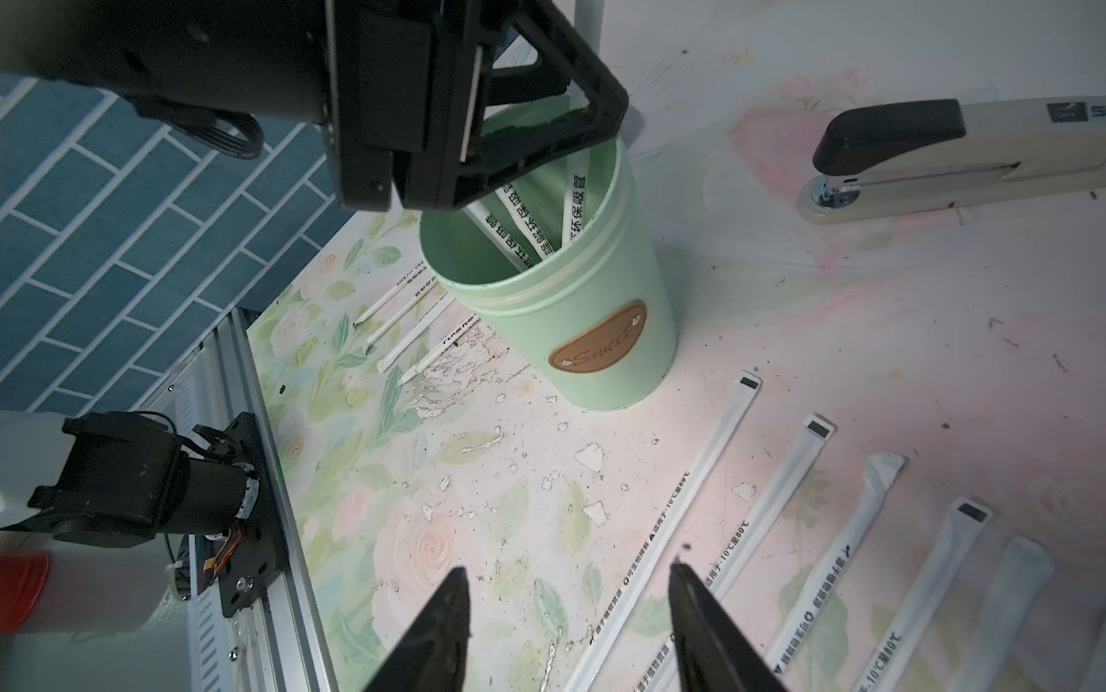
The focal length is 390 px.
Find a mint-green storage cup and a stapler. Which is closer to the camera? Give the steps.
Mint-green storage cup: pixel (570, 311), depth ≈ 18.5 cm
Stapler: pixel (919, 154), depth ≈ 22.4 cm
Compare the depths: 18.5 < 22.4
Closer to the camera: mint-green storage cup
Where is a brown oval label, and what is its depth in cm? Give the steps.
Location: (597, 349)
Endpoints: (562, 370), (645, 319)
Apparent size = √((645 - 562)² + (370 - 319)²) = 97 px
True size ≈ 5.4 cm
Distance = focal length · true size / apparent size = 390 · 5.4 / 97 = 21.7 cm
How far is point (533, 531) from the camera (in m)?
0.28
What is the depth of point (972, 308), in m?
0.22
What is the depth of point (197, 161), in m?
0.46
